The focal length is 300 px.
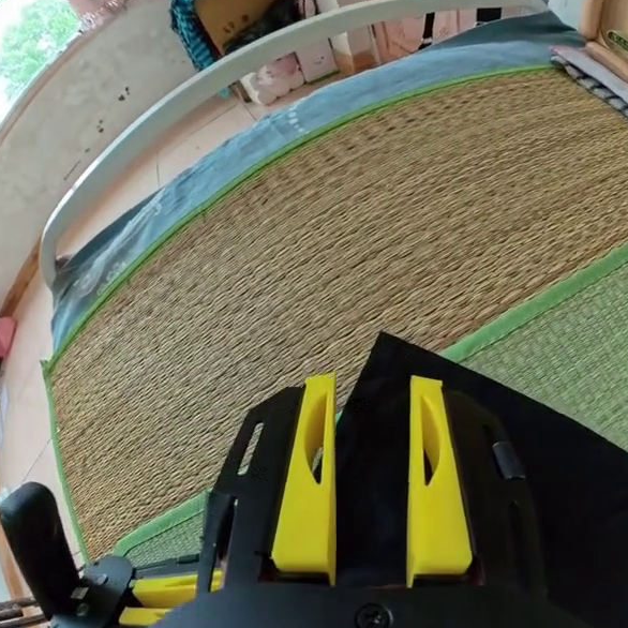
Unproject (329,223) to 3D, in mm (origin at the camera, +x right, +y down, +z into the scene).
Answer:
(13, -91, 300)

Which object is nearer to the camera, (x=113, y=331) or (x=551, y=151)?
(x=551, y=151)

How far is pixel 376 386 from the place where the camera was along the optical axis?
0.218 m

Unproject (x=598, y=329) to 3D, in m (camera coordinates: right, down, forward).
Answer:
(0.230, -0.003, 0.174)

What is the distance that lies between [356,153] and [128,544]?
517mm

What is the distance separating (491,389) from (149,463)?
0.339m

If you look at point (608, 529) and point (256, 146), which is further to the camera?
point (256, 146)

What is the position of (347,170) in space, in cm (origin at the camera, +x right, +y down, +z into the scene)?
(3.1, -16.0, 32.1)

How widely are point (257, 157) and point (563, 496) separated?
48.8cm

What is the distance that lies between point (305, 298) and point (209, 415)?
0.141 metres

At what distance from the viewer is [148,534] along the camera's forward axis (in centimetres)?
24.4

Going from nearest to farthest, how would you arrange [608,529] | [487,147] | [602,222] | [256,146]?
[608,529] → [602,222] → [487,147] → [256,146]

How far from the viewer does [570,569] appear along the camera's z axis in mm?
107

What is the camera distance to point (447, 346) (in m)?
0.215

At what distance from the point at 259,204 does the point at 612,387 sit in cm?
39.4

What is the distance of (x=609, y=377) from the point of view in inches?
6.18

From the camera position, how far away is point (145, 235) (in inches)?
16.24

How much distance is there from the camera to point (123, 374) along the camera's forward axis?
33.1 cm

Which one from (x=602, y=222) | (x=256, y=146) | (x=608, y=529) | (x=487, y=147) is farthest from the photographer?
(x=256, y=146)

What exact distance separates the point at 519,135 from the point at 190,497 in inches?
20.74

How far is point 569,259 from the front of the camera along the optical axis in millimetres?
205

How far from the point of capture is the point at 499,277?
222mm

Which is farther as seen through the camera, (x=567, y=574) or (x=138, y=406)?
(x=138, y=406)
